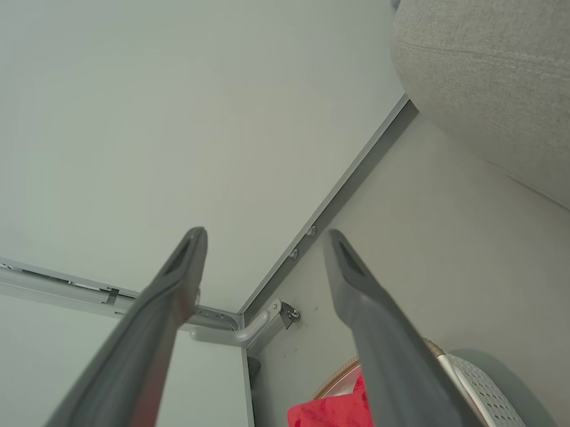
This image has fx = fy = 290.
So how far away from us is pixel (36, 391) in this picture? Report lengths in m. Around 0.513 m
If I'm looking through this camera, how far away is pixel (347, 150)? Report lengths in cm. Around 73.4 cm
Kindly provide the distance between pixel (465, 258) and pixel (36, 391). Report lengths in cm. Around 84.4 cm
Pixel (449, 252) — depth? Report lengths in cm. Around 55.2 cm
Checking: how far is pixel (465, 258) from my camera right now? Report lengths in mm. Around 526 mm
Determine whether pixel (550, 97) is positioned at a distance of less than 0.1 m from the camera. No
